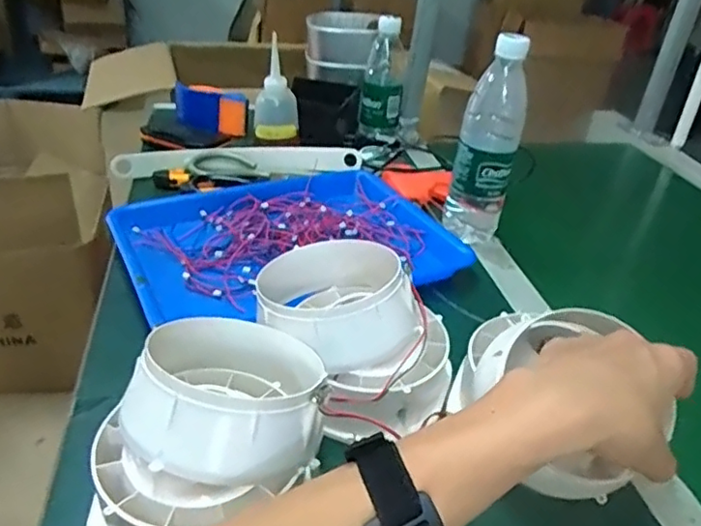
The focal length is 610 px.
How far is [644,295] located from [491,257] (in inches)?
25.78

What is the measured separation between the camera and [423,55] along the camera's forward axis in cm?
92.0

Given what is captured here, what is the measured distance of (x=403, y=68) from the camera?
0.911 m

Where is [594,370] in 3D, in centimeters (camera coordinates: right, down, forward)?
(12.6, 5.6, 31.7)

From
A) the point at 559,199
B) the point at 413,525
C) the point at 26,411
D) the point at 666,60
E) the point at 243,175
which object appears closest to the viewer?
the point at 413,525

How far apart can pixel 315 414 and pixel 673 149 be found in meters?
0.938

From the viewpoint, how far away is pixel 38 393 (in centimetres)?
145.2

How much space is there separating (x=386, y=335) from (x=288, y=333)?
0.076m

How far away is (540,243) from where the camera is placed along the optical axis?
3.911ft

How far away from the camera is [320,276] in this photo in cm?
51.8

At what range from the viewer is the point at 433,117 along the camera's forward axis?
126.3cm

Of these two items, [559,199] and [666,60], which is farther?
[559,199]

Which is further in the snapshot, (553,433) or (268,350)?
(268,350)

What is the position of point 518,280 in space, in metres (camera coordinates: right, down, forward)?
(0.185, 0.020, 0.672)

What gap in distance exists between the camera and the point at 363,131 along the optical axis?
0.930 m

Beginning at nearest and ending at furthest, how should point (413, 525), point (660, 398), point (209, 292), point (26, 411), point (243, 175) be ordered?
point (413, 525) < point (660, 398) < point (209, 292) < point (243, 175) < point (26, 411)

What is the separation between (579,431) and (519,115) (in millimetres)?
427

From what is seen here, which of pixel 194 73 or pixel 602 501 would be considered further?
pixel 194 73

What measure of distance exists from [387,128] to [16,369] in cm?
105.8

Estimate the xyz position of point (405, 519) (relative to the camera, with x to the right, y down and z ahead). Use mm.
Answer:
(25, 116, 275)

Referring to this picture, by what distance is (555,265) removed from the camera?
1197 millimetres

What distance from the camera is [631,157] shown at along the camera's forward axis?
42.98 inches

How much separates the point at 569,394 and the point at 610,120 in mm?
949
